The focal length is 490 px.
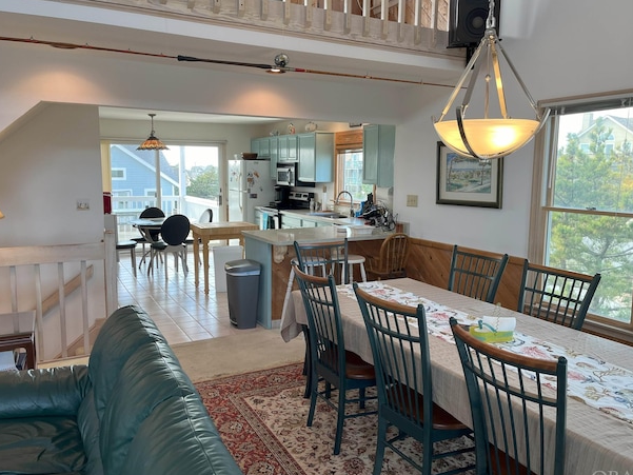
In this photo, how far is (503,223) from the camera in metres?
4.21

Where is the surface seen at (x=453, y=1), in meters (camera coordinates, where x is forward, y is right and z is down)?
(3.86, 1.09, -1.87)

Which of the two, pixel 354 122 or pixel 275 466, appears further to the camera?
pixel 354 122

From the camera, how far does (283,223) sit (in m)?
7.88

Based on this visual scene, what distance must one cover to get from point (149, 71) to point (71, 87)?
631 millimetres

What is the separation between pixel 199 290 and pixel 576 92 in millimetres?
4691

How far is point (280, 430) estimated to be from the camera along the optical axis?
2808 mm

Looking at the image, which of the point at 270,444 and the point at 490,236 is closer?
the point at 270,444

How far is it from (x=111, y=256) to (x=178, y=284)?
9.82ft

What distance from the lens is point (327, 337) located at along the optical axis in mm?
2624

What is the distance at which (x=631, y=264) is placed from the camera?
10.8 feet

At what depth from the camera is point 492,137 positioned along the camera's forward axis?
2.17 m

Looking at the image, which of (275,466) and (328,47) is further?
(328,47)

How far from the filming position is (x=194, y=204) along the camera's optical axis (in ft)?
31.9

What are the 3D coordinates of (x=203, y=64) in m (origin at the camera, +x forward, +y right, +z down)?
(3.94, -0.92, -1.40)

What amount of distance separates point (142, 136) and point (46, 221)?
4.45 meters

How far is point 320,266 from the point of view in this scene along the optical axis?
4.81 m

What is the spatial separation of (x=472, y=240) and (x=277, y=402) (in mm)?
2426

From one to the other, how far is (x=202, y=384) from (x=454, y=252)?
1.97 m

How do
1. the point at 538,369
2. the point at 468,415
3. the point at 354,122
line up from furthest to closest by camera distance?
the point at 354,122, the point at 468,415, the point at 538,369

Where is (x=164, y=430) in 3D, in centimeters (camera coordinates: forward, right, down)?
(130, -40, 51)

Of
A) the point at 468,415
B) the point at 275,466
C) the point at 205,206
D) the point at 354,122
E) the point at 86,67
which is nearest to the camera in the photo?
the point at 468,415

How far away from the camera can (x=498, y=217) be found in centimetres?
425
